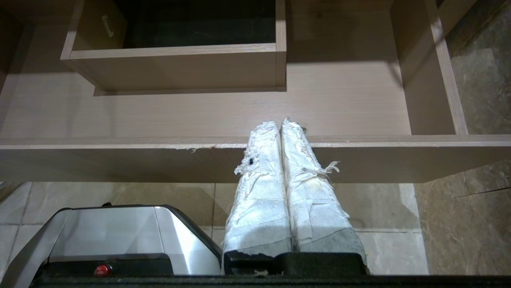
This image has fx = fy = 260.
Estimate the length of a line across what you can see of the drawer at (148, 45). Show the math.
Real size ~ 41.9 cm
Edge pixels: (64, 45), (285, 45)
Size in pixels = 285 - 64 = 221 px
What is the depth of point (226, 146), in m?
0.304
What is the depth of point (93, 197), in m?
0.772
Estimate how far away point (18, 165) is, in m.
0.405
